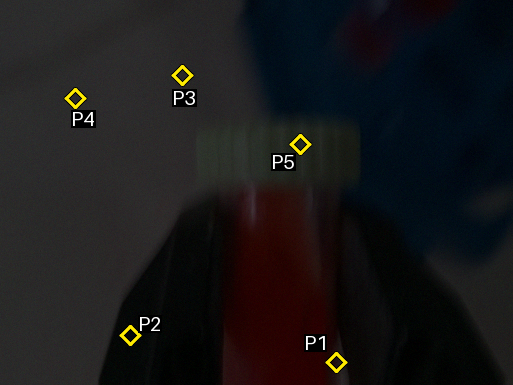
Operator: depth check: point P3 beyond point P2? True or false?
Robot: True.
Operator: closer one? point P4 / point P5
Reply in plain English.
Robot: Point P5, by the look of it.
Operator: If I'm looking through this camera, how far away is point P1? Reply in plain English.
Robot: Depth: 8.5 cm.
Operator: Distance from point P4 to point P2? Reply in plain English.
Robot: Somewhere around 12.8 cm.
